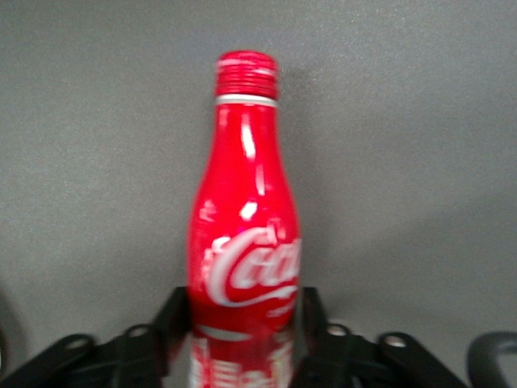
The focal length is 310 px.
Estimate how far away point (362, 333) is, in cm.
17.2
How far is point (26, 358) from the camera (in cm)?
17.5
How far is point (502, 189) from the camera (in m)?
0.17
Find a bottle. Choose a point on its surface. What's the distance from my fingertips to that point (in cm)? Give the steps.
Where the fingertips would meet: pixel (242, 301), depth: about 15.5 cm
Bottle: pixel (245, 242), depth: about 12.1 cm
Forward = object depth - fingertip depth = 12.1 - 15.5 = -3.4 cm
Right of the fingertips: about 0.3 cm
Down from the fingertips: about -3.5 cm
Straight-line distance = sqrt(forward^2 + right^2 + down^2) = sqrt((-3.4)^2 + 0.3^2 + (-3.5)^2) = 4.9 cm
